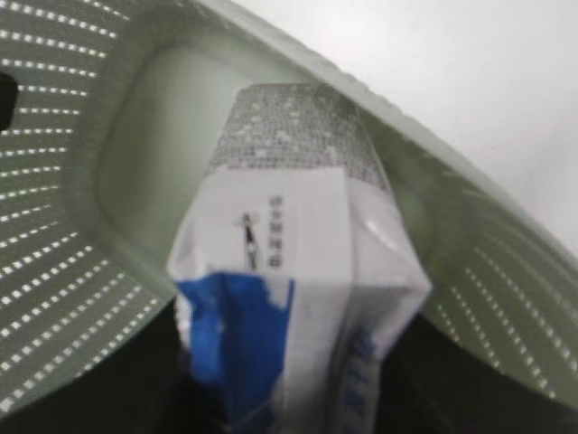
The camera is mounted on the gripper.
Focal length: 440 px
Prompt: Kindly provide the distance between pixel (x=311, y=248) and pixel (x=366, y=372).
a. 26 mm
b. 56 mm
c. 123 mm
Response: a

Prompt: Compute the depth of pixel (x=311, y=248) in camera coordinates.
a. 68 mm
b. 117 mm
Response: a

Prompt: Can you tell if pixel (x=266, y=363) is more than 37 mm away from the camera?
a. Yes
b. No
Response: a

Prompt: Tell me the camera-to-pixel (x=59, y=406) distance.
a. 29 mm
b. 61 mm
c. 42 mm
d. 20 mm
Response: b

